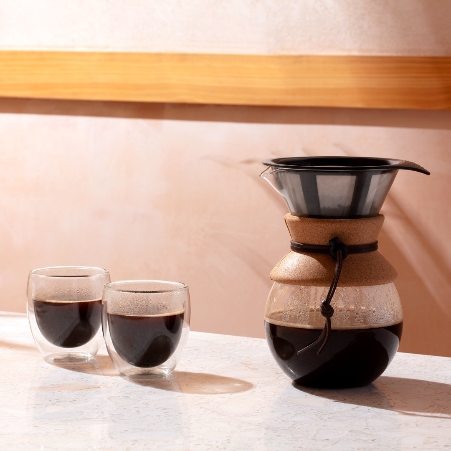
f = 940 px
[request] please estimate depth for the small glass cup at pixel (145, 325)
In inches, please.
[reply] Approx. 32.7 inches
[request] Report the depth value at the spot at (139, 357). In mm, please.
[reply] Approx. 844 millimetres
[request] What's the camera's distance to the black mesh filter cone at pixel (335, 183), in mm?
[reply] Approx. 804 millimetres
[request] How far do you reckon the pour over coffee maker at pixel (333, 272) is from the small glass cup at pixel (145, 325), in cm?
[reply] Approx. 17.2 centimetres
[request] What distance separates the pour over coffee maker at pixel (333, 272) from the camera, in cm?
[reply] Approx. 80.6 centimetres
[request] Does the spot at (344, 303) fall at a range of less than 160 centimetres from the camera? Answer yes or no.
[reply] Yes
